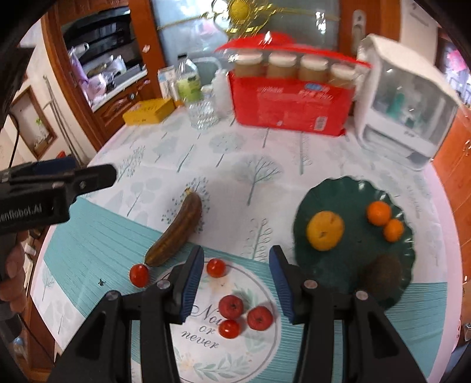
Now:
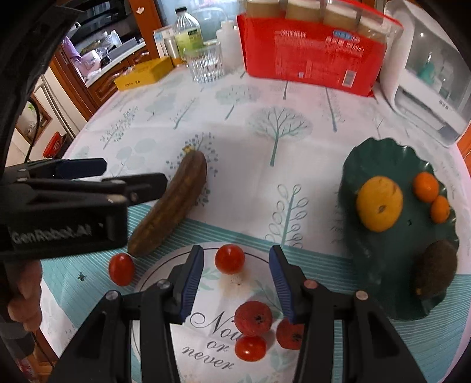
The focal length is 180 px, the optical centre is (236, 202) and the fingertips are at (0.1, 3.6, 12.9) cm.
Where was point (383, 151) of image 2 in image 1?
[340, 187]
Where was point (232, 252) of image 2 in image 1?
[217, 263]
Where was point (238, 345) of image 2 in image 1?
[220, 327]
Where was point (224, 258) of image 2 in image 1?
[212, 267]
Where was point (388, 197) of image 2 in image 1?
[327, 226]
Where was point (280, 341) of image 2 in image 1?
[248, 324]
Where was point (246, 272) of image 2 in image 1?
[227, 277]
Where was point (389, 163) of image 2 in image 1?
[345, 196]
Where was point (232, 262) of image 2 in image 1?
[217, 270]
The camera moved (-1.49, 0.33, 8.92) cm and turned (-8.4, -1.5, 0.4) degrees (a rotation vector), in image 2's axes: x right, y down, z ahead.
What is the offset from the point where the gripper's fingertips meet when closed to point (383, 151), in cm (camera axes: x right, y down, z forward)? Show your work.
Same point in image 1: (340, 187)
Lens distortion: too large to triangulate
Depth by eye ≈ 18.2 cm
Right of the camera ≈ 20.7 cm
Down from the camera ≈ -7.2 cm
From the fingertips = (right, down, depth) − fingertips = (20.7, -7.2, 18.2) − (0.1, 3.6, 12.9) = (20.6, -10.8, 5.3) cm
Is that point where the fingertips would close? no
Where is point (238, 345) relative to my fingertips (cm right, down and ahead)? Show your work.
Same point in image 1: (220, 327)
Lens distortion: too large to triangulate
Depth by eye ≈ 11.8 cm
Right of the camera ≈ 0.2 cm
Down from the camera ≈ 12.2 cm
From the fingertips = (right, down, depth) − fingertips = (0.2, 12.2, 11.8) − (0.1, 3.6, 12.9) = (0.1, 8.6, -1.1) cm
Is that point where the fingertips would close? no
